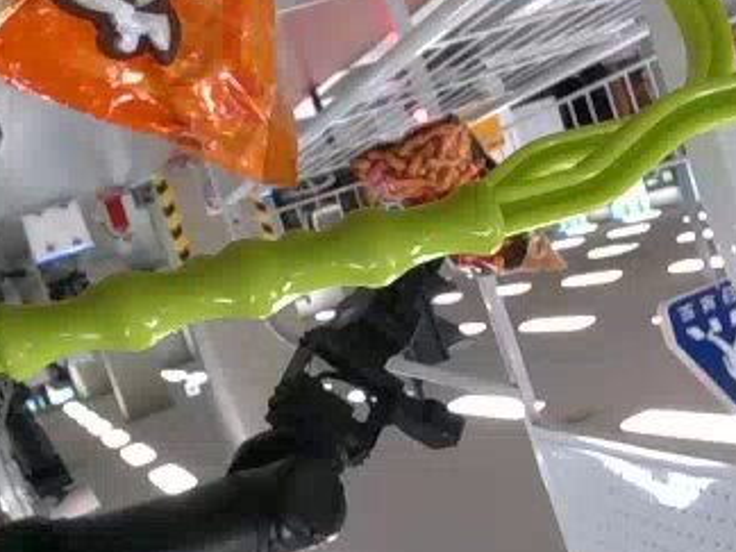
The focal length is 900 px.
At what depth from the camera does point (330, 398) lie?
29.09 inches

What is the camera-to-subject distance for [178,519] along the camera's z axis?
0.625 m

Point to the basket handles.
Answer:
(271,278)

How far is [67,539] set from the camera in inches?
23.18

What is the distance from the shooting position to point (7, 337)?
0.472ft

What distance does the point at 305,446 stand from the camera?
0.711 metres

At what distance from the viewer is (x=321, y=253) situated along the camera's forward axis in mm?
152
